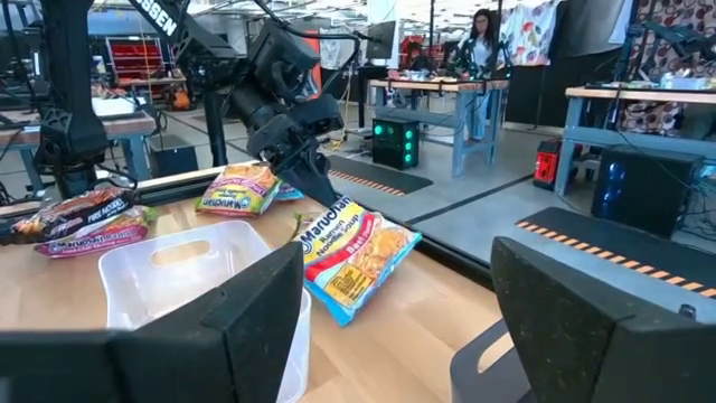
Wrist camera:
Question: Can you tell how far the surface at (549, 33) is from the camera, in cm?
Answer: 469.0 centimetres

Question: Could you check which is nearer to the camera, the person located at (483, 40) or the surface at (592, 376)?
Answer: The surface at (592, 376)

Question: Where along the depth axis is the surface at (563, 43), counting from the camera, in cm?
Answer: 460.1 centimetres

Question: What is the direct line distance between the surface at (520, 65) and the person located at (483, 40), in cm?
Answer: 206.8 centimetres

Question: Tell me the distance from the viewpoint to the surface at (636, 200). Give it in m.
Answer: 2.321 metres

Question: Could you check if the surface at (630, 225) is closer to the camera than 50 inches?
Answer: No

